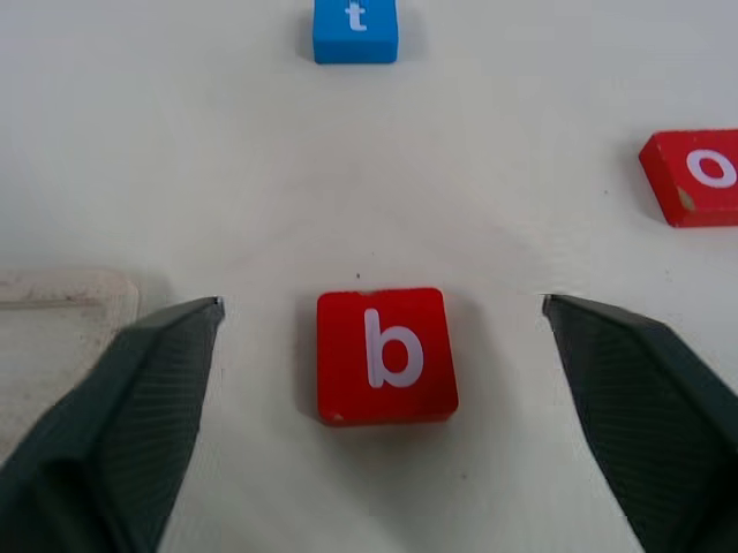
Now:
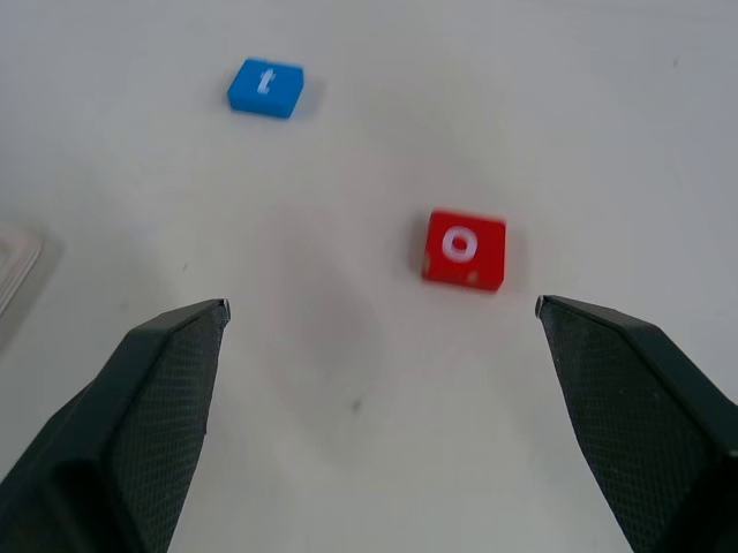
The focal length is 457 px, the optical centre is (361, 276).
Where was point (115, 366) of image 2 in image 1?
on the gripper
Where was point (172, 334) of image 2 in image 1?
on the gripper
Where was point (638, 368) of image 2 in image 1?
on the gripper
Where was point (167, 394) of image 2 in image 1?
on the gripper
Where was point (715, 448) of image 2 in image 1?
on the gripper
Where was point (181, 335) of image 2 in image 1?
on the gripper
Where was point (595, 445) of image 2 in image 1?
on the gripper
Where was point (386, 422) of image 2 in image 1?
hidden
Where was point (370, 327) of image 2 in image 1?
hidden
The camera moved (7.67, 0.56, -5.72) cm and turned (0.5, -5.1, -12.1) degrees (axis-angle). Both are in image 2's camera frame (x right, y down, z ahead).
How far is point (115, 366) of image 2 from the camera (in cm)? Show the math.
Match in image 1: it moves with the camera, so can't triangulate
Estimated depth ≈ 6.8 cm
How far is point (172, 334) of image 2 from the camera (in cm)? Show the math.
Match in image 1: it moves with the camera, so can't triangulate
Estimated depth ≈ 7.6 cm
